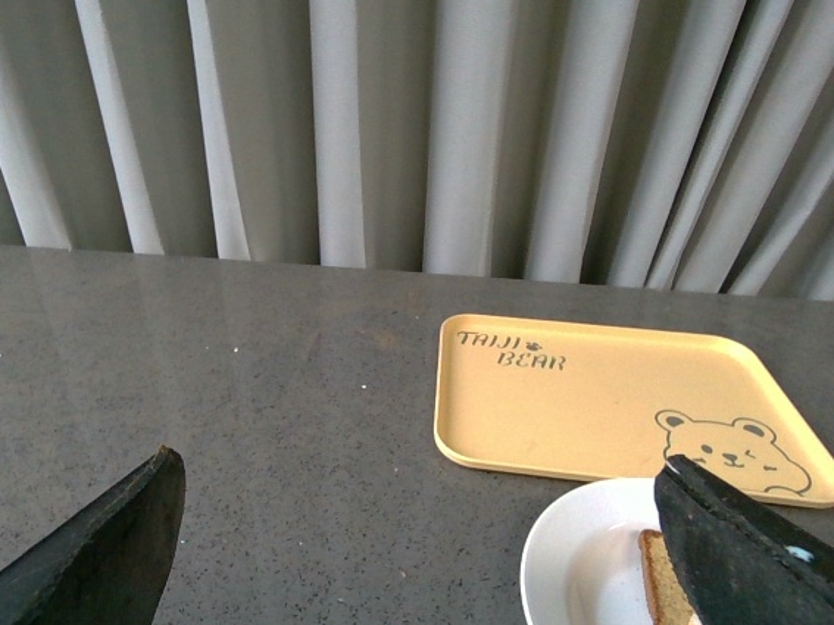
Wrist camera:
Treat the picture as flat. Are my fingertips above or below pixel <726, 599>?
above
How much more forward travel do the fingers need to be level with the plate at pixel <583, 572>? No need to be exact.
about 0.16 metres
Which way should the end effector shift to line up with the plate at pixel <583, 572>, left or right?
right
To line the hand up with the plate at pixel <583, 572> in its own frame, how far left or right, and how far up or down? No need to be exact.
right by 0.13 metres, down by 0.23 metres
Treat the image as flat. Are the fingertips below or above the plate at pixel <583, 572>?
above
